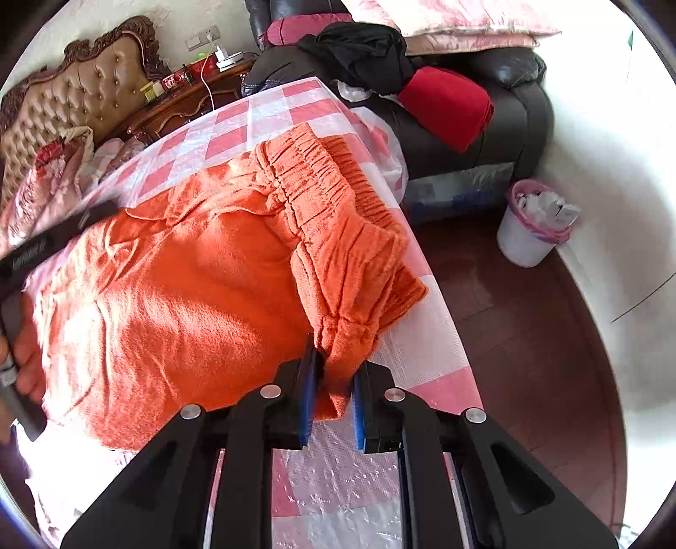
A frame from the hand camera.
Input: Taking the dark leather sofa located at 524,110 as the reference, how far behind it is pixel 505,218 in depth? No need to be exact.
Output: Around 24 cm.
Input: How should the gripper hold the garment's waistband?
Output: Pinch the gathered fabric firmly, lift gently.
Input: Looking at this photo, is the spot located at 447,105 farther from the camera than the red-and-white checked cloth located at 270,123? Return a boolean.
Output: True
Input: Pixel 447,131 closer than pixel 440,376? Return a boolean.
Output: False
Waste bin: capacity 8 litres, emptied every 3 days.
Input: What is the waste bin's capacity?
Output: 8 litres
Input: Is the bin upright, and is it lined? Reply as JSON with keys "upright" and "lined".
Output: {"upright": true, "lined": true}
Input: Tell me if the white waste bin located at 524,236 is nearer to the camera than 50 cm. Return a boolean.
Output: False
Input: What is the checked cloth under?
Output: The checked cloth is under the orange garment.
